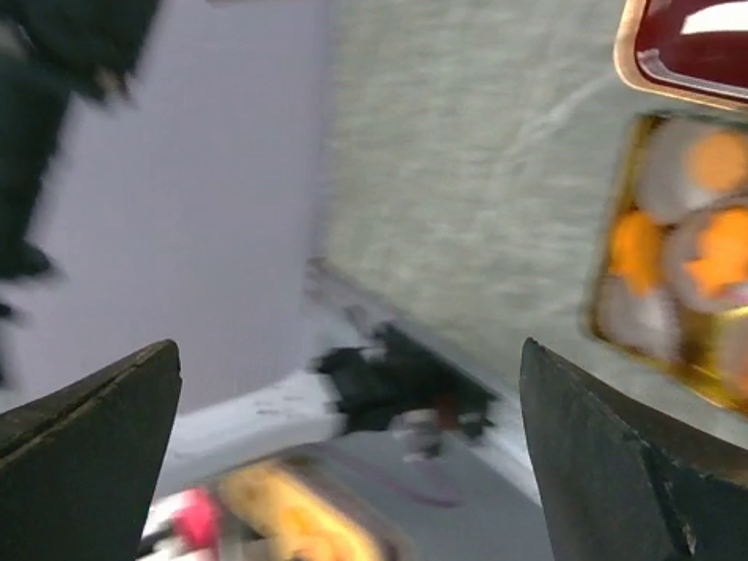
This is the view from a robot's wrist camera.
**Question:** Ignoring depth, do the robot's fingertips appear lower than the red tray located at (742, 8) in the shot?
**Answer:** yes

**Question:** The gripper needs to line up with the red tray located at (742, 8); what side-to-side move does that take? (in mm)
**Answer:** 242 to the right

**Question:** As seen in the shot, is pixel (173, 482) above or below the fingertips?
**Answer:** below

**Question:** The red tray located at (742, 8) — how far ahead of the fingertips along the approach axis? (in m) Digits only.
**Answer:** 0.302

